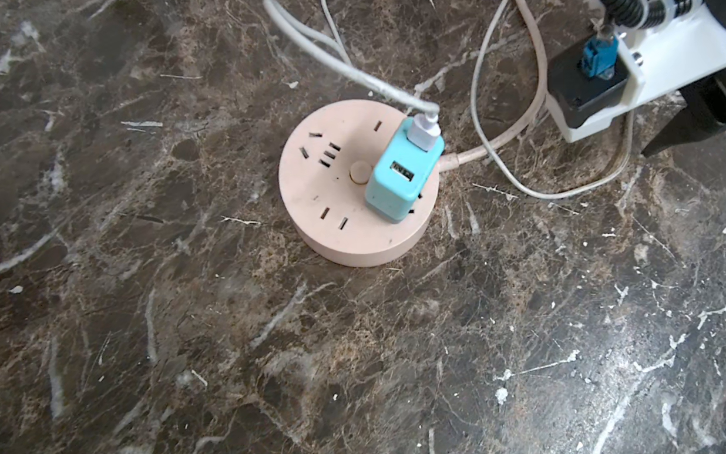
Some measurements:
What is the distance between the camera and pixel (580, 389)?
That's 23.7 cm.
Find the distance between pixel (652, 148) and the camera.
It's 26.1 cm away.
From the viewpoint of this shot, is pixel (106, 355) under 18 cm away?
no
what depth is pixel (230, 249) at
Looks like 27.4 cm.
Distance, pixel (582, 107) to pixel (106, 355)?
Around 29.7 cm.
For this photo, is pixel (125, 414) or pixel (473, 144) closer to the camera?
Pixel (125, 414), by the look of it.
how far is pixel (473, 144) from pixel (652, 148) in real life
My estimate is 13.0 cm.
